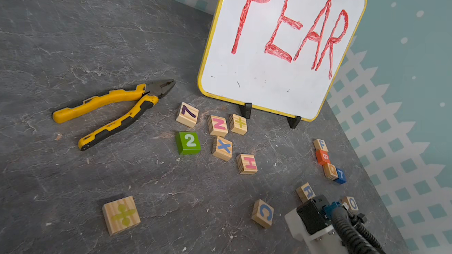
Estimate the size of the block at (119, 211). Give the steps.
Physical size ≈ 3.0 cm
Endpoints: (116, 200), (125, 229)
Size in pixels = √((125 − 116)² + (229 − 200)²) = 30 px
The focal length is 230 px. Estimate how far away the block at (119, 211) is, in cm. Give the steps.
Depth = focal length × physical size / size in pixels = 230 × 3.0 / 30 = 23.0 cm
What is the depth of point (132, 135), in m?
0.308
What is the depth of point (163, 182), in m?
0.301
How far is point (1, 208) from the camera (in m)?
0.204
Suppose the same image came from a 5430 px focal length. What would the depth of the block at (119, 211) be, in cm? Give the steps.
Depth = focal length × physical size / size in pixels = 5430 × 3.0 / 30 = 543.0 cm
